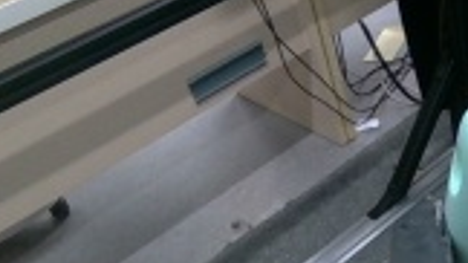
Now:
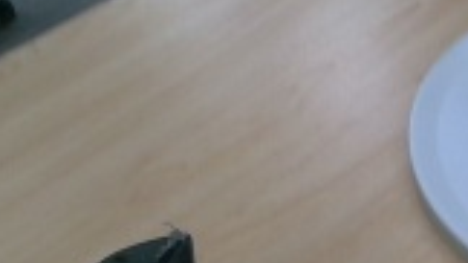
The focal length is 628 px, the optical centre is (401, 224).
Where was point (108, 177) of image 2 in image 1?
out of view
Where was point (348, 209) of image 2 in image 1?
out of view
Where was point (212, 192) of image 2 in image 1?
out of view
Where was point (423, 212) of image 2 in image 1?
out of view
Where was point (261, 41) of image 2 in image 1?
out of view
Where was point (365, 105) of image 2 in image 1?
out of view
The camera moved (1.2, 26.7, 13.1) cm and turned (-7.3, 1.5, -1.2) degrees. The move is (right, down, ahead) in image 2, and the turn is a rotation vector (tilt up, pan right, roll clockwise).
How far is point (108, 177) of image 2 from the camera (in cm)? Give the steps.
Same point in image 1: out of view, so can't triangulate
Depth ≈ 30.4 cm
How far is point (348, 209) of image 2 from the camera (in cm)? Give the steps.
Same point in image 1: out of view, so can't triangulate
Depth ≈ 27.2 cm
